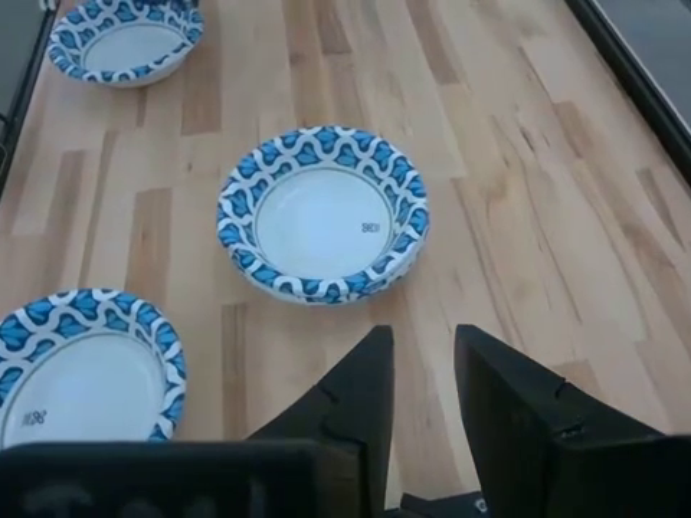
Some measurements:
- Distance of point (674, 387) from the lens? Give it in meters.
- Estimated at 0.362 m.
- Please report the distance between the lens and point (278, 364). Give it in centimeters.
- I'd estimate 39.8 cm.
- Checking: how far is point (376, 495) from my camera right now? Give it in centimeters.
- It's 7.7 cm away.
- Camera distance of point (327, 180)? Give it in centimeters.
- I'd say 47.5 cm.
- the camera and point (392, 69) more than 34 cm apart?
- Yep.
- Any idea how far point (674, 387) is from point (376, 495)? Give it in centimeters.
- I get 39.5 cm.
